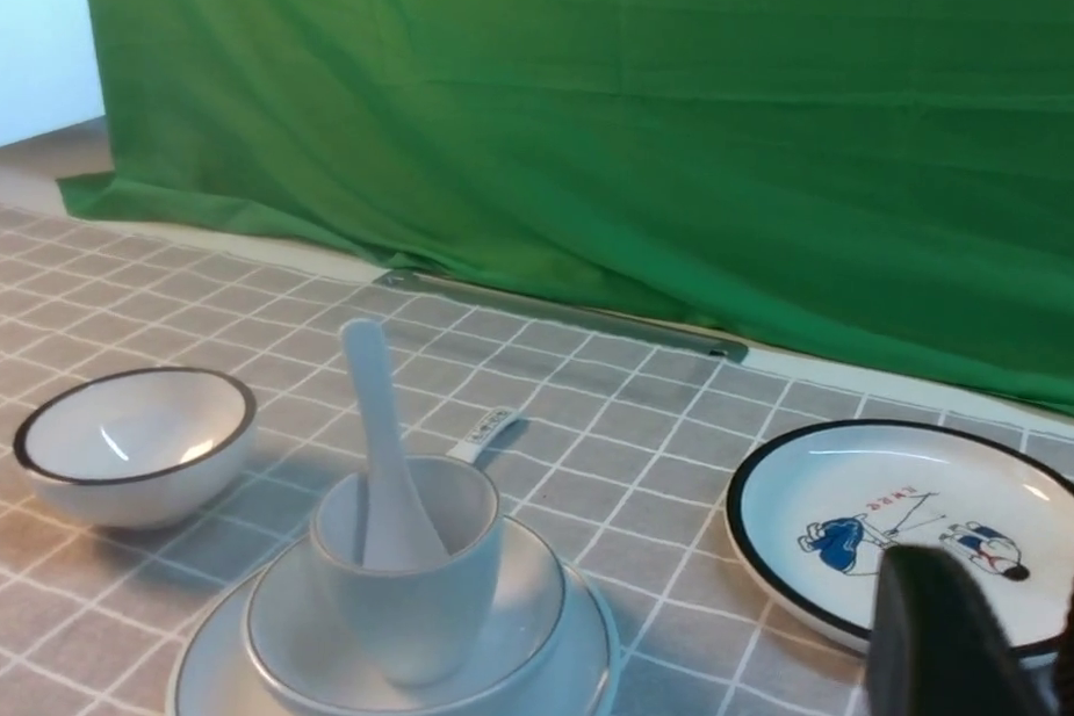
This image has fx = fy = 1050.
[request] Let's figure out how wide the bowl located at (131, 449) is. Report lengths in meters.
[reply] 0.111 m
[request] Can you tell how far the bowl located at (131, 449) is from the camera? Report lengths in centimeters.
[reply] 55.7 cm
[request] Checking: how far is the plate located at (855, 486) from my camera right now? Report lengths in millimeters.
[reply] 572 mm
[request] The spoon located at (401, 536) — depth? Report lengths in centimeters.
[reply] 42.9 cm
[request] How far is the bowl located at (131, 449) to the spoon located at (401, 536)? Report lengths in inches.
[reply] 8.4 in
